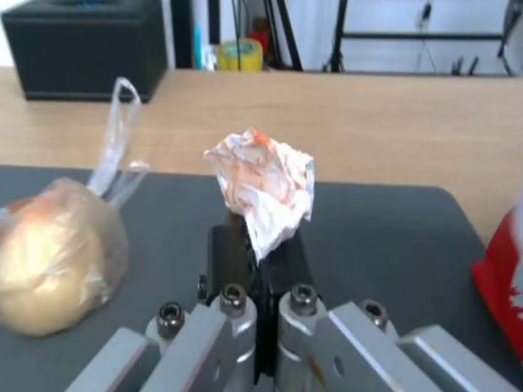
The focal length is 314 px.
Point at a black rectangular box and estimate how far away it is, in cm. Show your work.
Position in the image: (85, 45)
Opposite edges: (10, 48), (165, 47)
Span in the image = sqrt((165 - 10)**2 + (48 - 47)**2) = 155 px
Physical span ~ 22.1 cm
Distance = focal length * physical span / span in the image = 314 * 22.1 / 155 = 44.8 cm
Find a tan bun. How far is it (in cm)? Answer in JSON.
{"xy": [47, 263], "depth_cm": 19.5}
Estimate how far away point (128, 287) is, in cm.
23.1
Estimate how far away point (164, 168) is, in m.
0.330
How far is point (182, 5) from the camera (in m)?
0.635
